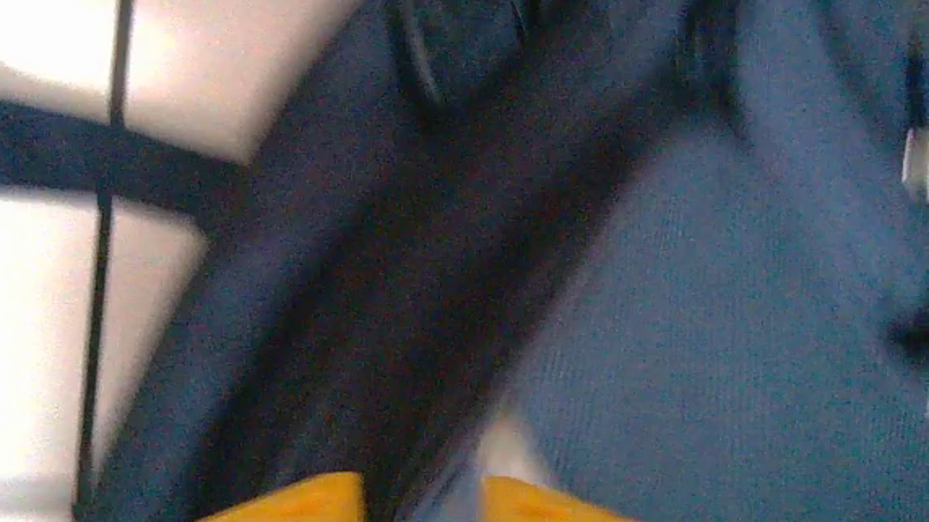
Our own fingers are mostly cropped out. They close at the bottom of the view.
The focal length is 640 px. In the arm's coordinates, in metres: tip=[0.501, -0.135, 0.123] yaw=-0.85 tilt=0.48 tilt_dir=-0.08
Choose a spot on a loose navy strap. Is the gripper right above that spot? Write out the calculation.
Loose navy strap: pixel (20, 147)
Spot straight below the gripper: (291, 348)
Error right in the image ≈ -0.067 m
Error up in the image ≈ 0.057 m
Image right, in the arm's axes = (cos(yaw), sin(yaw)) = (cos(-0.85), sin(-0.85)) = (0.660, -0.751)
Image up, in the arm's axes = (-sin(yaw), cos(yaw)) = (0.751, 0.660)
Move = error right · image right + error up · image up = -0.067 · (0.660, -0.751) + 0.057 · (0.751, 0.660) = (-0.001, 0.088) m
Goal = tip + move = (0.501, -0.135) + (-0.001, 0.088) = (0.500, -0.047) m
Length of the move = √((-0.001)² + 0.088²) = 0.088 m
Lined up (within 0.02 m)? 0.088 ≥ 0.02, so no
